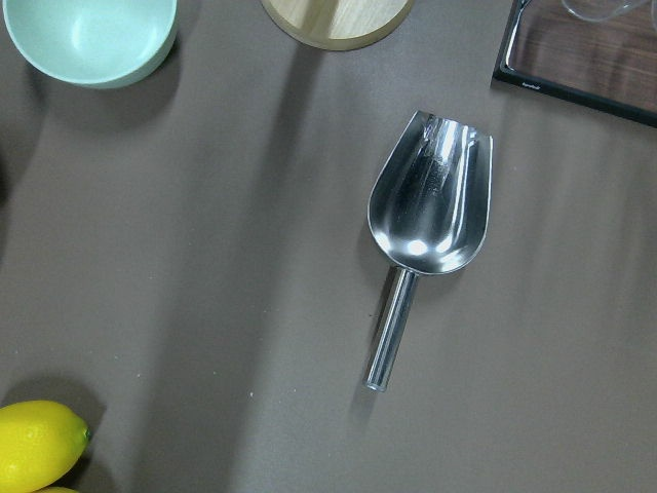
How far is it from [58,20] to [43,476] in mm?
366

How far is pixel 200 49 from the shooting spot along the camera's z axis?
42.1 centimetres

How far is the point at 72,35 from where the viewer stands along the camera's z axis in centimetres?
40.9

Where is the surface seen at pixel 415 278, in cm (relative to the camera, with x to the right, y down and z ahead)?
(6.7, 2.6, 37.0)

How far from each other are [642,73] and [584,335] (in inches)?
9.35

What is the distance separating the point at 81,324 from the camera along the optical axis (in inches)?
15.92

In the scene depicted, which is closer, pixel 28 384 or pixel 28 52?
pixel 28 52

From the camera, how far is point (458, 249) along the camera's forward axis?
0.38 meters

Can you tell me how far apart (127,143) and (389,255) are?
0.25 m

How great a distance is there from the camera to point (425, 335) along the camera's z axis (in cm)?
40.9

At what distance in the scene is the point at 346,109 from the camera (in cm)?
42.0

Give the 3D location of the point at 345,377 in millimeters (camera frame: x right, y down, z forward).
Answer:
(13, 113, 406)

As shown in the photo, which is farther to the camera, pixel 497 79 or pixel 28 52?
pixel 497 79

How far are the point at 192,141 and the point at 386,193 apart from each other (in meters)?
0.18

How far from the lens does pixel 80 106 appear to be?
0.42 metres

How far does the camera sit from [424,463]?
402mm

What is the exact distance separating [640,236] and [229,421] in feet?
1.28

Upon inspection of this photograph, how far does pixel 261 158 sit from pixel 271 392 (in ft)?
0.66

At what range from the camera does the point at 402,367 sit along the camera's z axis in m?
0.41

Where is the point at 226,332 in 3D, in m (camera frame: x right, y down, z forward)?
(-0.088, 0.075, 0.406)
